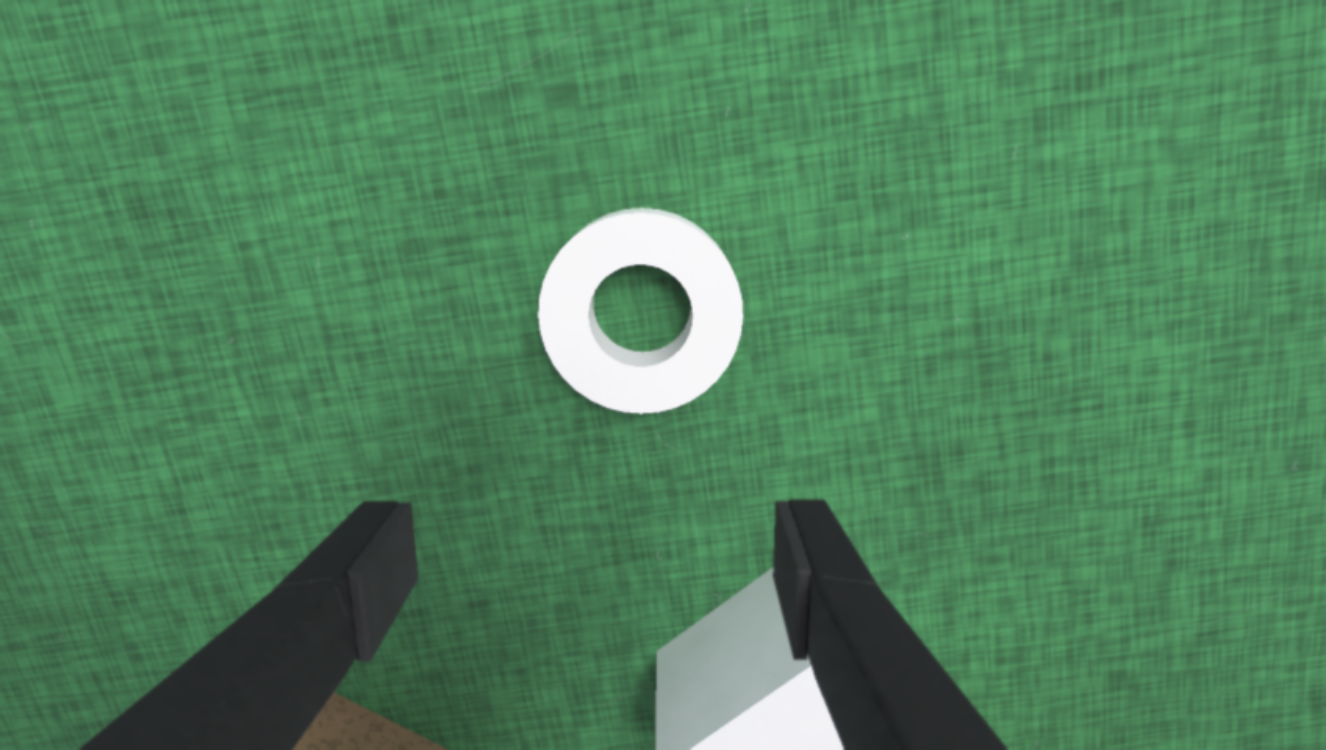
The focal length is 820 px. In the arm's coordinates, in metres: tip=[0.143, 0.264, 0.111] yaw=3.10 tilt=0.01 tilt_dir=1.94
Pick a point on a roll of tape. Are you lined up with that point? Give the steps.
Roll of tape: at (618, 364)
Going straight down, the gripper lands at: (629, 333)
Gap right in the picture ~ -0.003 m
Gap up in the picture ~ -0.005 m
Picture right, in the arm's axes = (cos(yaw), sin(yaw)) = (cos(3.10), sin(3.10)) = (-0.999, 0.042)
Picture up, in the arm's axes = (-sin(yaw), cos(yaw)) = (-0.042, -0.999)
Move = gap right * picture right + gap up * picture up = -0.003 * (-0.999, 0.042) + (-0.005) * (-0.042, -0.999) = (0.003, 0.005) m
Target = tip + move = (0.143, 0.264) + (0.003, 0.005) = (0.146, 0.269) m
Distance to move = sqrt(0.003**2 + 0.005**2) = 0.006 m
Lined up (within 0.02 m)? 0.006 < 0.02, so yes
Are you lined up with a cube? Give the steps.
Cube: at (740, 683)
Going straight down, the gripper lands at: (629, 333)
Gap right in the picture ~ 0.035 m
Gap up in the picture ~ -0.099 m
Picture right, in the arm's axes = (cos(yaw), sin(yaw)) = (cos(3.10), sin(3.10)) = (-0.999, 0.042)
Picture up, in the arm's axes = (-sin(yaw), cos(yaw)) = (-0.042, -0.999)
Move = gap right * picture right + gap up * picture up = 0.035 * (-0.999, 0.042) + (-0.099) * (-0.042, -0.999) = (-0.031, 0.100) m
Target = tip + move = (0.143, 0.264) + (-0.031, 0.100) = (0.112, 0.364) m
Distance to move = sqrt((-0.031)**2 + 0.100**2) = 0.105 m
Lined up (within 0.02 m)? 0.105 >= 0.02, so no
